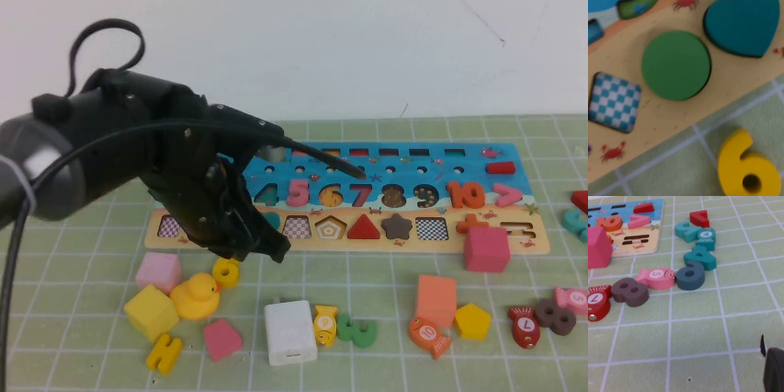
What's the as-the-crow-flies distance from the surface at (693, 164) to the green circle near (676, 65)?
~5.2 cm
From where this photo was taken, how far away is the green circle near (676, 65)?
~14.9 cm
How far from the camera would you say the surface at (782, 173) is?
~15.9 cm
At what distance from the camera does the surface at (689, 151) appear?
~16.2 cm
Compute the depth of the surface at (591, 13) in camera coordinates.
~16.1 cm
From this vantage point, how far off is the surface at (715, 90)?
~15.5 cm
In this picture, how far from the camera is the surface at (740, 123)?
~16.0 cm
